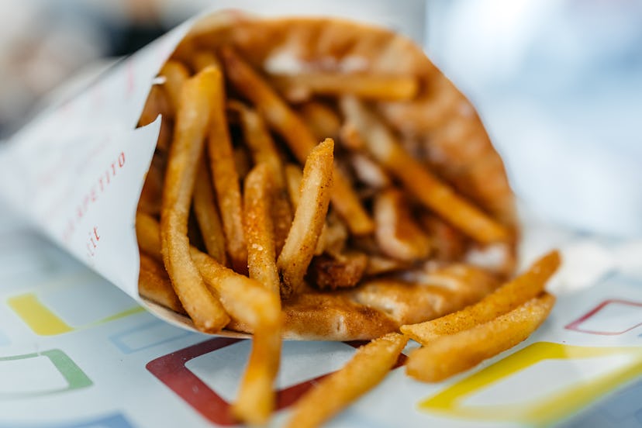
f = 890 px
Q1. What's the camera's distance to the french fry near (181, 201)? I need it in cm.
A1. 22.9

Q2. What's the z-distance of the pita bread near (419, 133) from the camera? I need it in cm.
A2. 30.4

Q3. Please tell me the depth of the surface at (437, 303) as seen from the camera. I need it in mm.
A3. 242

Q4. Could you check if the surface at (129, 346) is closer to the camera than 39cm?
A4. yes

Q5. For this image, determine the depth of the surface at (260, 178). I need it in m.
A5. 0.235

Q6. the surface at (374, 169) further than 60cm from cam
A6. no

